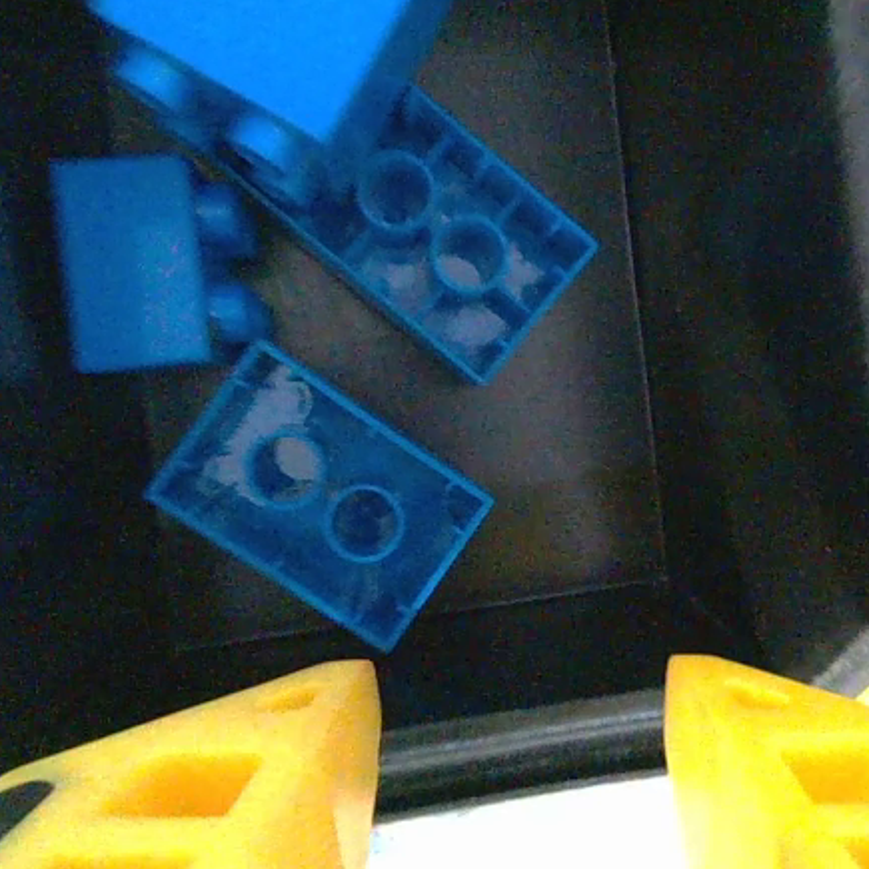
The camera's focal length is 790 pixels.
Prompt: Need to move the gripper away from the blue lego at (286, 474) — which way sideways should it go?
Response: right

Prompt: Would the black container at (708, 450) have to move left to line up with the gripper?
Response: yes

